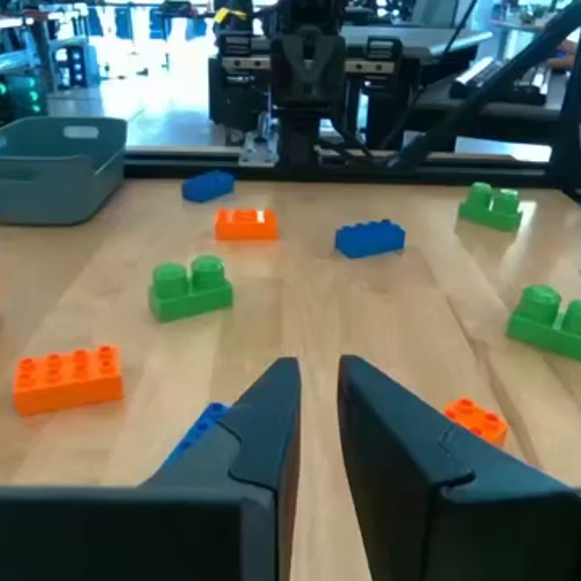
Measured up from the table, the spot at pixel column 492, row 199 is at 2.8 centimetres.
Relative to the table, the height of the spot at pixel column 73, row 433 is 0.0 centimetres.
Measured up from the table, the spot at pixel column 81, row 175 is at 6.0 centimetres.
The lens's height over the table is 21.7 centimetres.
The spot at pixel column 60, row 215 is 1.7 centimetres above the table.
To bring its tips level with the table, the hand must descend 14.7 centimetres.
